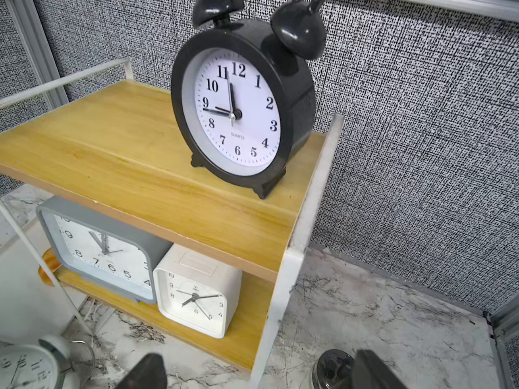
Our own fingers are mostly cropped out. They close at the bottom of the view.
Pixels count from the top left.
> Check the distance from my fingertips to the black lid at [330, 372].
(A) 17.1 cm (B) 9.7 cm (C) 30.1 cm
(C) 30.1 cm
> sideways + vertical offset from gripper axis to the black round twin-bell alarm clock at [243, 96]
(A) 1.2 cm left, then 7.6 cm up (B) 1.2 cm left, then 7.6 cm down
(A) 1.2 cm left, then 7.6 cm up
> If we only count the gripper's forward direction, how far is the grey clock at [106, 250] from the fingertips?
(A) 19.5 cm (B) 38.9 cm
(A) 19.5 cm
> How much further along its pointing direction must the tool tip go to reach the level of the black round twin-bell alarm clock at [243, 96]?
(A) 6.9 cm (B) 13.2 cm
(B) 13.2 cm
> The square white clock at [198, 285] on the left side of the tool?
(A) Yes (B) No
(A) Yes
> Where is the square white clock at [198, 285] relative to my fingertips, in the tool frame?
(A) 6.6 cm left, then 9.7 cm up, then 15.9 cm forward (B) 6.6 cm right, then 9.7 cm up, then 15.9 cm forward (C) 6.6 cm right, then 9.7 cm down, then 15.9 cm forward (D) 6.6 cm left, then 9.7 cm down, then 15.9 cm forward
(D) 6.6 cm left, then 9.7 cm down, then 15.9 cm forward
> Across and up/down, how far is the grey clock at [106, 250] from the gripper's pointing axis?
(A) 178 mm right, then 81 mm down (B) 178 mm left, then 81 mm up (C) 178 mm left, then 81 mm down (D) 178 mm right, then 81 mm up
(C) 178 mm left, then 81 mm down
